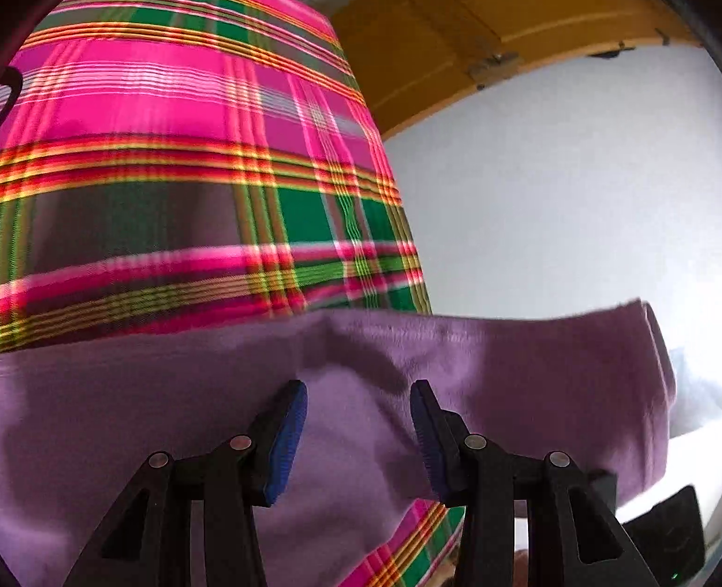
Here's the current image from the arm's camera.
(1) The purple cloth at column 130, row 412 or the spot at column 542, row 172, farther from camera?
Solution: The spot at column 542, row 172.
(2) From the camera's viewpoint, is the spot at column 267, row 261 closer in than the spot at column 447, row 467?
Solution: No.
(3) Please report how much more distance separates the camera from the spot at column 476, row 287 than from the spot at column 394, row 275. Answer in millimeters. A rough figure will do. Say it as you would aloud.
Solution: Six hundred sixty-seven millimetres.
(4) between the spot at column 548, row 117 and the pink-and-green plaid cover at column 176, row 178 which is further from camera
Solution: The spot at column 548, row 117.
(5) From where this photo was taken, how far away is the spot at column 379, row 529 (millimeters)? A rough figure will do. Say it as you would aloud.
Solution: One hundred thirty-one millimetres.
